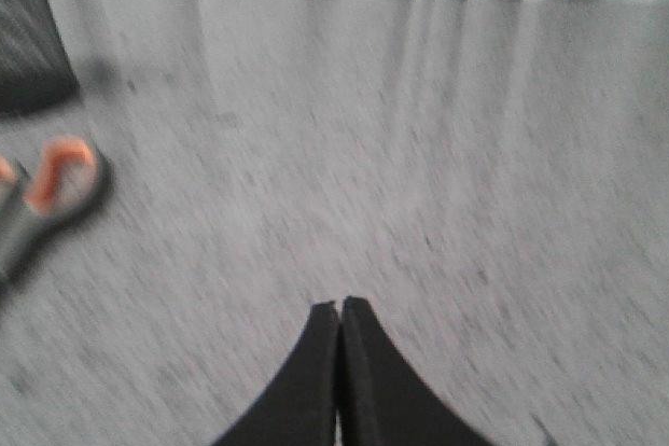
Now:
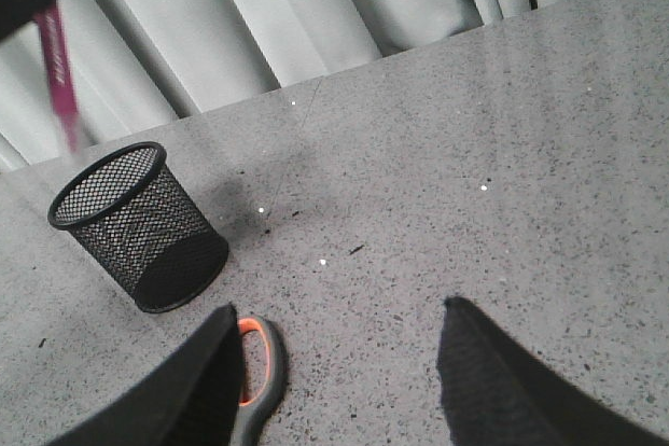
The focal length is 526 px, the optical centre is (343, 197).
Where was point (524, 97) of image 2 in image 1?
[432, 46]
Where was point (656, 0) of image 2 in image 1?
[567, 13]
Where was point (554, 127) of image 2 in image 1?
[452, 72]
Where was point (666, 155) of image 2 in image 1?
[543, 109]
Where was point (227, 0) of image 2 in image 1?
out of view
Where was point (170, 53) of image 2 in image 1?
out of view
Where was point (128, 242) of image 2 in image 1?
out of view
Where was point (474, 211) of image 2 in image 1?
[357, 112]
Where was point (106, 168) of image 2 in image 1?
out of view
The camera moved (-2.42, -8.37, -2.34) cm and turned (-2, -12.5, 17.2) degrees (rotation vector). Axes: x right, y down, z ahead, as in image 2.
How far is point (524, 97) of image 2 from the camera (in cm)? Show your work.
In image 1: (432, 46)
Lens distortion: small
Corrected for the turn = (432, 46) rotated by (2, 12.5, -17.2) degrees = (500, -21)
Shift in y = -21 − 97 = -118 px
Pixels from centre = -21 − 197 = -218 px
Depth = (focal length × move down − pixels from centre × move ahead) ÷ shift = (526 × (-8.37) − (-218) × (-2.34)) ÷ (-118) = (-4402.62 − 510.12) ÷ (-118) = -4912.74 ÷ (-118) = 41.6 cm
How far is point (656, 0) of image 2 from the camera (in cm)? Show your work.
In image 1: (567, 13)
Lens distortion: small
Corrected for the turn = (567, 13) rotated by (2, 12.5, -17.2) degrees = (642, -115)
Shift in y = -115 − 0 = -115 px
Pixels from centre = -115 − 197 = -312 px
Depth = (focal length × move down − pixels from centre × move ahead) ÷ shift = (526 × (-8.37) − (-312) × (-2.34)) ÷ (-115) = (-4402.62 − 730.08) ÷ (-115) = -5132.7 ÷ (-115) = 44.6 cm
